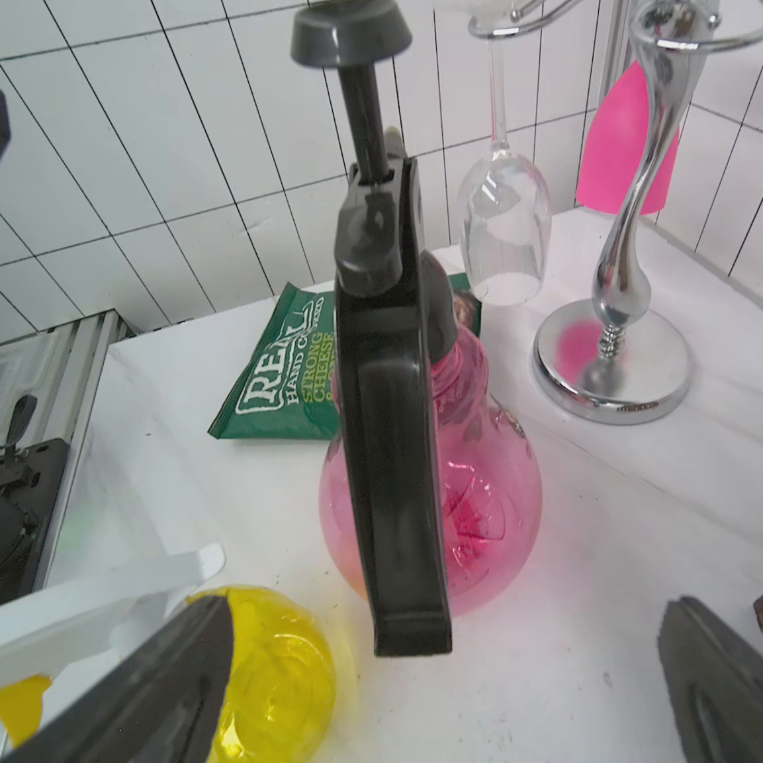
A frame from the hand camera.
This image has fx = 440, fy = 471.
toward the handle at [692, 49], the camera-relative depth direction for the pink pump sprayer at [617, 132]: closer
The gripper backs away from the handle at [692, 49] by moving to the left.
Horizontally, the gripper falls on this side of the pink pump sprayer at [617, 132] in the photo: left
